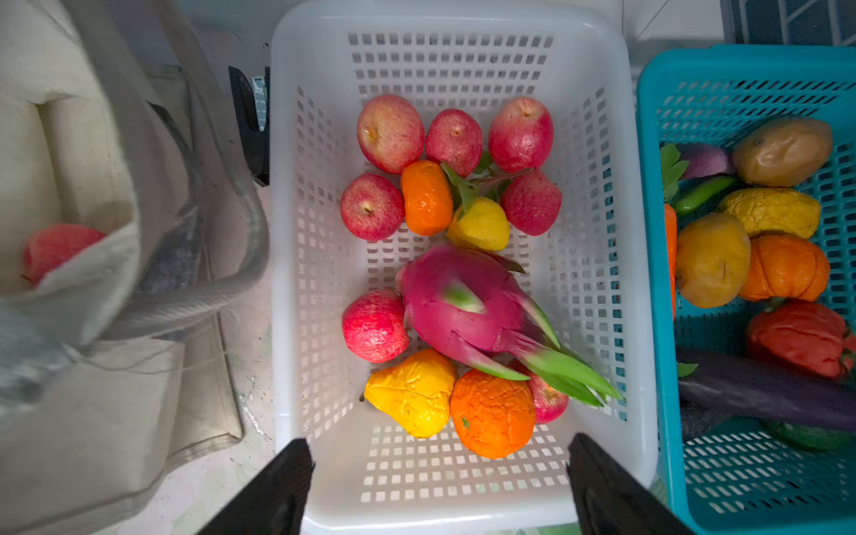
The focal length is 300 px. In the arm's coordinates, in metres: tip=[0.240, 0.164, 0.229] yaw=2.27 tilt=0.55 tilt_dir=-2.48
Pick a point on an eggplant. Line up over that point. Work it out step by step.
Eggplant: pixel (763, 388)
Going straight down, the gripper lands at: (426, 361)
Offset right in the picture ≈ 0.285 m
Offset up in the picture ≈ -0.022 m
Picture right, in the arm's axes = (cos(yaw), sin(yaw)) = (cos(2.27), sin(2.27)) = (-0.644, 0.765)
Picture up, in the arm's axes = (-sin(yaw), cos(yaw)) = (-0.765, -0.644)
Move = offset right × picture right + offset up × picture up = 0.285 × (-0.644, 0.765) + (-0.022) × (-0.765, -0.644) = (-0.167, 0.232) m
Target = tip + move = (0.240, 0.164) + (-0.167, 0.232) = (0.073, 0.396) m
Length of the move = √((-0.167)² + 0.232²) = 0.286 m
Lined up already (within 0.02 m)? 0.286 ≥ 0.02, so no
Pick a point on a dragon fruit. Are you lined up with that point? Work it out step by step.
Dragon fruit: pixel (462, 302)
Going straight down, the gripper lands at: (426, 361)
Offset right in the picture ≈ 0.025 m
Offset up in the picture ≈ 0.045 m
Picture right, in the arm's axes = (cos(yaw), sin(yaw)) = (cos(2.27), sin(2.27)) = (-0.644, 0.765)
Picture up, in the arm's axes = (-sin(yaw), cos(yaw)) = (-0.765, -0.644)
Move = offset right × picture right + offset up × picture up = 0.025 × (-0.644, 0.765) + 0.045 × (-0.765, -0.644) = (-0.051, -0.010) m
Target = tip + move = (0.240, 0.164) + (-0.051, -0.010) = (0.189, 0.154) m
Length of the move = √((-0.051)² + (-0.010)²) = 0.052 m
Lined up (within 0.02 m)? 0.052 ≥ 0.02, so no
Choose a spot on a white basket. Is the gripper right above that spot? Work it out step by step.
White basket: pixel (297, 232)
Going straight down, the gripper lands at: (426, 361)
Offset right in the picture ≈ -0.092 m
Offset up in the picture ≈ 0.091 m
Picture right, in the arm's axes = (cos(yaw), sin(yaw)) = (cos(2.27), sin(2.27)) = (-0.644, 0.765)
Picture up, in the arm's axes = (-sin(yaw), cos(yaw)) = (-0.765, -0.644)
Move = offset right × picture right + offset up × picture up = -0.092 × (-0.644, 0.765) + 0.091 × (-0.765, -0.644) = (-0.010, -0.129) m
Target = tip + move = (0.240, 0.164) + (-0.010, -0.129) = (0.230, 0.035) m
Length of the move = √((-0.010)² + (-0.129)²) = 0.129 m
Lined up (within 0.02 m)? 0.129 ≥ 0.02, so no
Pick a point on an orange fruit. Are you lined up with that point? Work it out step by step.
Orange fruit: pixel (491, 413)
Going straight down, the gripper lands at: (426, 361)
Offset right in the picture ≈ 0.048 m
Offset up in the picture ≈ -0.030 m
Picture right, in the arm's axes = (cos(yaw), sin(yaw)) = (cos(2.27), sin(2.27)) = (-0.644, 0.765)
Picture up, in the arm's axes = (-sin(yaw), cos(yaw)) = (-0.765, -0.644)
Move = offset right × picture right + offset up × picture up = 0.048 × (-0.644, 0.765) + (-0.030) × (-0.765, -0.644) = (-0.008, 0.056) m
Target = tip + move = (0.240, 0.164) + (-0.008, 0.056) = (0.232, 0.220) m
Length of the move = √((-0.008)² + 0.056²) = 0.057 m
Lined up (within 0.02 m)? 0.057 ≥ 0.02, so no
